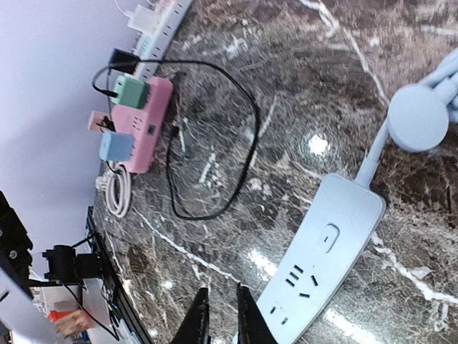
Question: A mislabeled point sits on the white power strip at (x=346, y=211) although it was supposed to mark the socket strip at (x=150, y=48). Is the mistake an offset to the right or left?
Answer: right

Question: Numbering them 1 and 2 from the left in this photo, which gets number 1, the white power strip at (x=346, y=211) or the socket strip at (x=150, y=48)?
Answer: the socket strip

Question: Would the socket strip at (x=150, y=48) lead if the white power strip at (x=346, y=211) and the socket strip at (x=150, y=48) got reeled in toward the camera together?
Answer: no

